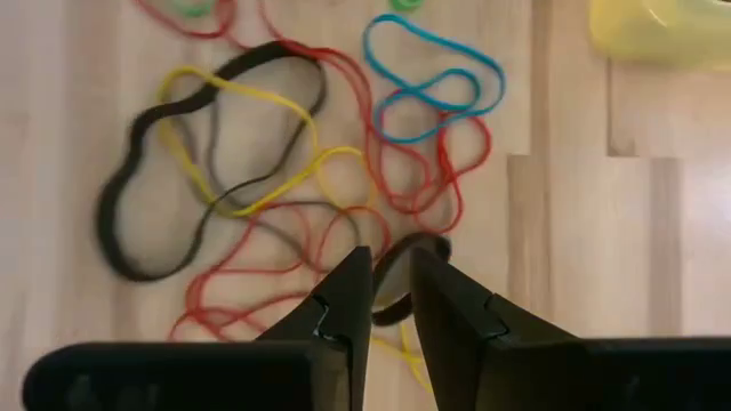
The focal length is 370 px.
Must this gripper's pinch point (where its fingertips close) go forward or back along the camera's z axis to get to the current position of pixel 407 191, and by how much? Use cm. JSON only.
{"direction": "forward", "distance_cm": 8.9}

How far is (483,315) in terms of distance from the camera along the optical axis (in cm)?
6.9

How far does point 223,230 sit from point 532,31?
198mm

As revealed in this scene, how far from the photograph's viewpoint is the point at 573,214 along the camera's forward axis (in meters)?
0.201

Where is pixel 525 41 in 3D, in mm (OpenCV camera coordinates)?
(89, -89, 202)

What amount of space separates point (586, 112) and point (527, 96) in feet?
0.113

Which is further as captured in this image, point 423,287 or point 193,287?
point 193,287

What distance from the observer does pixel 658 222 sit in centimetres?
20.3

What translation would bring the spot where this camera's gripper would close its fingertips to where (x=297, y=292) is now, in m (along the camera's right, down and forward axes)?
(-0.045, 0.028, 0.085)

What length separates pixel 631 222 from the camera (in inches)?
7.98

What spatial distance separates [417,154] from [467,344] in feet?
0.454

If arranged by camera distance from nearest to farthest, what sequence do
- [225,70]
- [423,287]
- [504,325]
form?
[504,325] → [423,287] → [225,70]

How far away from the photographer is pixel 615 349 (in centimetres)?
3.7

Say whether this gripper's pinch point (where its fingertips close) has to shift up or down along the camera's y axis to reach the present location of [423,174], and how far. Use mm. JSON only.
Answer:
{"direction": "up", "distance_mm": 35}

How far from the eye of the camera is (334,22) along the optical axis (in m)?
0.198

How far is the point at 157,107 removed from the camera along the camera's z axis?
0.186 metres

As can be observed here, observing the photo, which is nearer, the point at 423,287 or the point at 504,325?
the point at 504,325

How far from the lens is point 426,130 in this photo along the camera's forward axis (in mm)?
199

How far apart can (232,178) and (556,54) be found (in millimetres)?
188

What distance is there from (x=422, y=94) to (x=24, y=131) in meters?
0.207

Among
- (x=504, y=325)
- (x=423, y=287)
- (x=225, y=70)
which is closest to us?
(x=504, y=325)

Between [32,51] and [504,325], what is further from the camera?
[32,51]

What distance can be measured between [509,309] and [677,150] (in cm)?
20.4

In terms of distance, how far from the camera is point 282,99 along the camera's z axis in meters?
0.195

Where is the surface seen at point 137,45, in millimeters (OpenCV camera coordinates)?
(-118, -84, 193)

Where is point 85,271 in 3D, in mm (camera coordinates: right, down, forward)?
(-143, 34, 190)

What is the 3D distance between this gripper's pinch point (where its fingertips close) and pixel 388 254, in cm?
8.7
